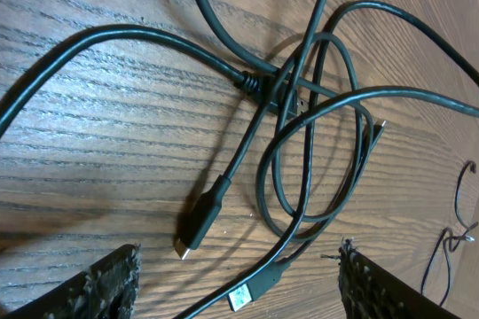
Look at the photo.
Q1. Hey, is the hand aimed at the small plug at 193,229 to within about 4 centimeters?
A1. yes

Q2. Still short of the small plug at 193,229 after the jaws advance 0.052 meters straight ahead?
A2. no

